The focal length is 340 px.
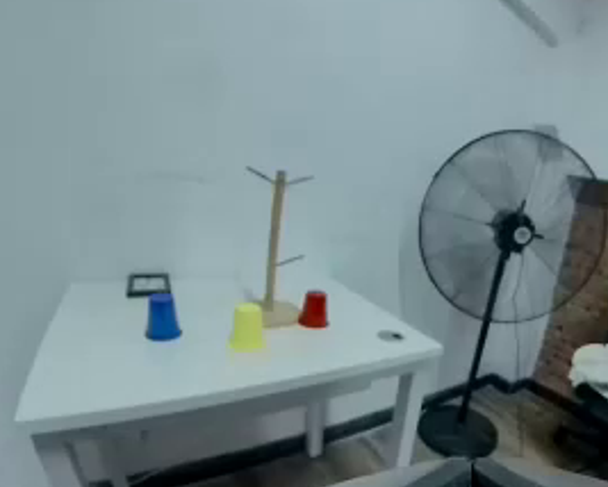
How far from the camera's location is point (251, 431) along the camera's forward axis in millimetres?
1263

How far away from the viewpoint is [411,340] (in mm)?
779

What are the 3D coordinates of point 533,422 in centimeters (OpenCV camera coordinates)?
(123.7, 104.1, 148.9)

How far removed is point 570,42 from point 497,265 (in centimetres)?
141.4

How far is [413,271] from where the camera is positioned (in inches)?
56.59

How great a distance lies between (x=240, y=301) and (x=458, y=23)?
1340 mm

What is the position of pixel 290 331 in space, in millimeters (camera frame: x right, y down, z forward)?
(-36, 196, 801)

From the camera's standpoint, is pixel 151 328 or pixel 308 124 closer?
pixel 151 328

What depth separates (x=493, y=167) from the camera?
3.890 feet

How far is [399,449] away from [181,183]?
37.70 inches

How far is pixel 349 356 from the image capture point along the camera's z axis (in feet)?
2.284

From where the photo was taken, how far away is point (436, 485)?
75mm

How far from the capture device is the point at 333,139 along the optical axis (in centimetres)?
119.5

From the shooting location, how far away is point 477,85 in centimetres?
134.2

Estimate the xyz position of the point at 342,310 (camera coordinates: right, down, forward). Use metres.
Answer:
(0.099, 0.181, 0.943)

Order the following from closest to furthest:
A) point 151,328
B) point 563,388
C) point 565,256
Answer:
point 151,328 → point 565,256 → point 563,388

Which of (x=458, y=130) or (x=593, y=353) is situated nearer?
(x=593, y=353)

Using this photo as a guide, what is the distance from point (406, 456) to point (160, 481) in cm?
89.8

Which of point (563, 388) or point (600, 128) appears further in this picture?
point (563, 388)

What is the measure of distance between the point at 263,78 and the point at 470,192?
0.823 metres

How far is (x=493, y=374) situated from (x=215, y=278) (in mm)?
1763

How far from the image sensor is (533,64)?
4.695 ft

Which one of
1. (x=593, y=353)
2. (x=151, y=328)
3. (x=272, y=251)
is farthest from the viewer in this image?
(x=593, y=353)
